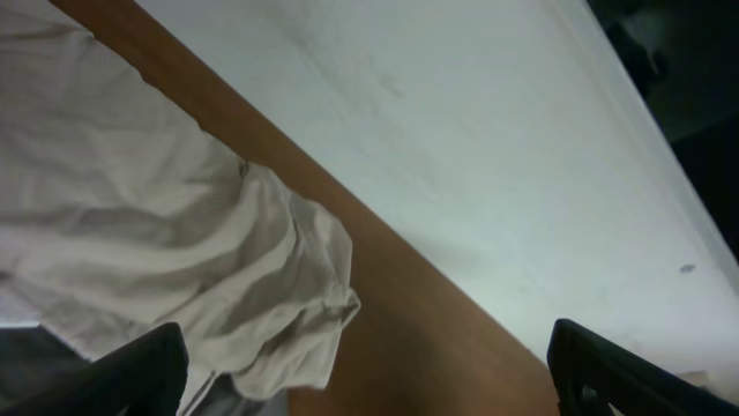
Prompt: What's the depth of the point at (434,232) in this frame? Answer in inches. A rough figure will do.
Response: around 25 inches

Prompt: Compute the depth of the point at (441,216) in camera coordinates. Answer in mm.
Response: around 612 millimetres

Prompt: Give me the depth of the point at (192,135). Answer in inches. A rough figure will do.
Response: around 11 inches

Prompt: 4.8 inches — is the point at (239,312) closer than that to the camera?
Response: no

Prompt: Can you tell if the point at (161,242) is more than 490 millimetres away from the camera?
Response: no

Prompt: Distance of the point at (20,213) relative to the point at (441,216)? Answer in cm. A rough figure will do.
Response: around 52 centimetres

